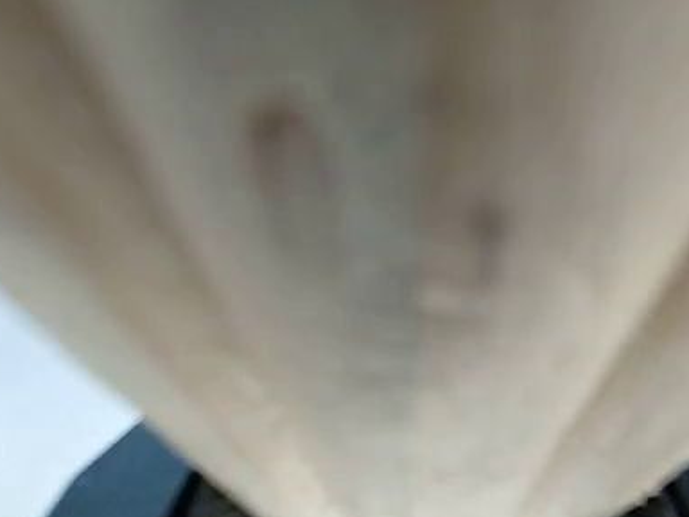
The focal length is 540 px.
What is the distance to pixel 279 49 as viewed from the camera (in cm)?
4.0

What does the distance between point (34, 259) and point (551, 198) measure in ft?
0.14

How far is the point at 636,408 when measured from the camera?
51 millimetres

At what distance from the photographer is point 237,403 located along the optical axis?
2.26 inches

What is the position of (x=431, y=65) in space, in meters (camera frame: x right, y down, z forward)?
(0.006, -0.013, 0.039)

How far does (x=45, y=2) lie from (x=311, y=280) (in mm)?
26

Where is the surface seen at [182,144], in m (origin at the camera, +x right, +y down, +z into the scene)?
(-0.012, -0.008, 0.043)

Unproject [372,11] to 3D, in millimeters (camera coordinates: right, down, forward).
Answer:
(2, -16, 38)

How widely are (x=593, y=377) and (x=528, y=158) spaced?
2.3cm

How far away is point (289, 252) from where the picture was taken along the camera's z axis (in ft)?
0.15

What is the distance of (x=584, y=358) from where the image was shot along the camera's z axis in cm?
4.8

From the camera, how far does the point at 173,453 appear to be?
0.210ft

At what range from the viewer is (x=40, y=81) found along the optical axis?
0.04 meters

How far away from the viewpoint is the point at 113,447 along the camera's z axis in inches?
2.68

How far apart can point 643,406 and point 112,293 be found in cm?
5.2

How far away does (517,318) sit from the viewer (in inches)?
1.85
